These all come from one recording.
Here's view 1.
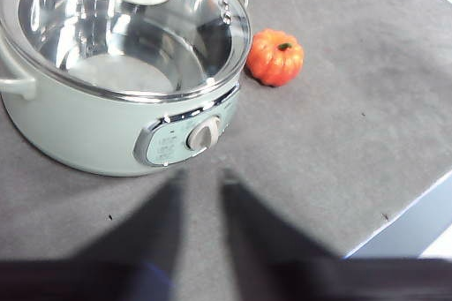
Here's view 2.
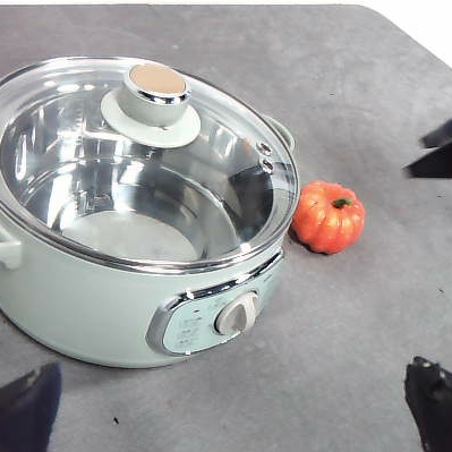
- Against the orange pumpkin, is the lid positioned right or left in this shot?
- left
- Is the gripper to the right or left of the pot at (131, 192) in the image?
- right
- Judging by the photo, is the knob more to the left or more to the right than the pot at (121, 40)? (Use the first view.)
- right
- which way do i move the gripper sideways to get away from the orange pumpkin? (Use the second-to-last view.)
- left
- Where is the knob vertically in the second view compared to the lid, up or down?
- down
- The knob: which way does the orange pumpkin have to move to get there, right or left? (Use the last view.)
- left
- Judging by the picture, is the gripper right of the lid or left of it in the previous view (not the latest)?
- right
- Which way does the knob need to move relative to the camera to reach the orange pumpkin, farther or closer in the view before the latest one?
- farther
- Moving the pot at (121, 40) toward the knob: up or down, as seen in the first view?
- down
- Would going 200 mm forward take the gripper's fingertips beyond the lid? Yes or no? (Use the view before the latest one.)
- no
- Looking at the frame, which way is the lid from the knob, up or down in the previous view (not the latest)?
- up
